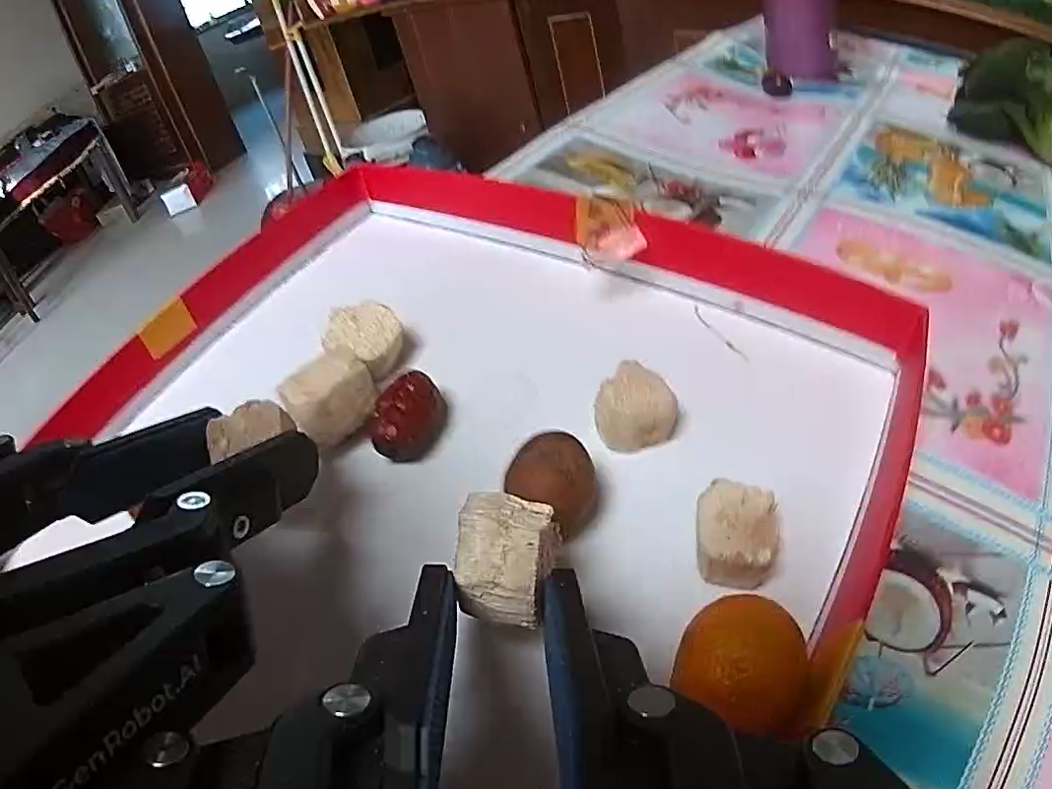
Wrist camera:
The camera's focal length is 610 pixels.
**To wedge a folded napkin into the gap between the red date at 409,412 and the orange fruit at 743,647, which side of the orange fruit at 743,647 should it go against, from the camera's view: left or right?**
Left.

**After mirroring the image horizontally, which of the two has the larger x coordinate, the red date or the orange fruit at 743,647?**
The red date.

**If a torch held at the camera lights two identical objects, which ends up lit more strongly, the red date or the orange fruit at 743,647?**
The orange fruit.

